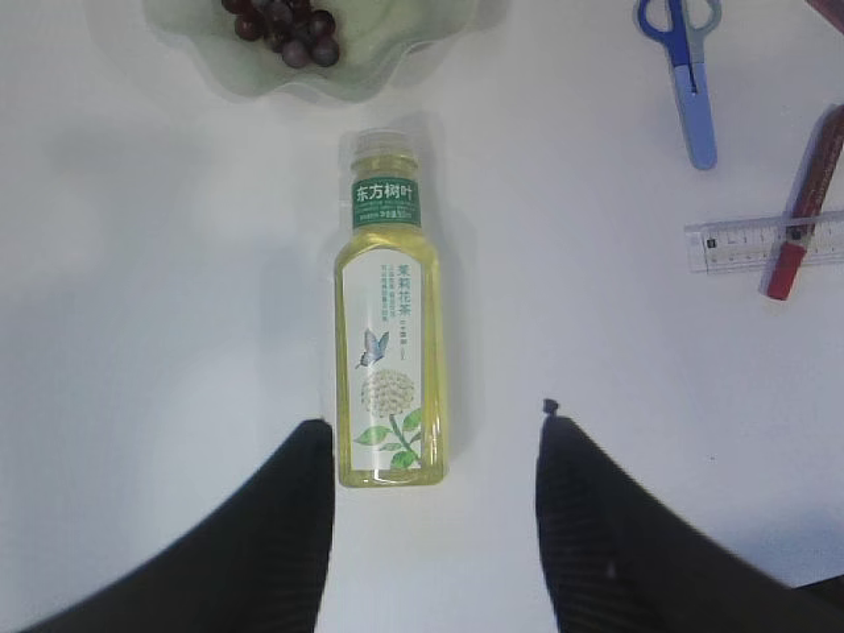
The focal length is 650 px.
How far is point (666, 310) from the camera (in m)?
0.41
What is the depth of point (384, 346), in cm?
35.2
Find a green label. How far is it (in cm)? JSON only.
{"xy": [383, 201], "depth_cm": 37.5}
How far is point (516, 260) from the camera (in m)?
0.42
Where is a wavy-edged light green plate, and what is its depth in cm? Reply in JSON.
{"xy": [376, 29], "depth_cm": 44.0}
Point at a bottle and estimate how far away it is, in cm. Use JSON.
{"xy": [388, 322], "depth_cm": 35.4}
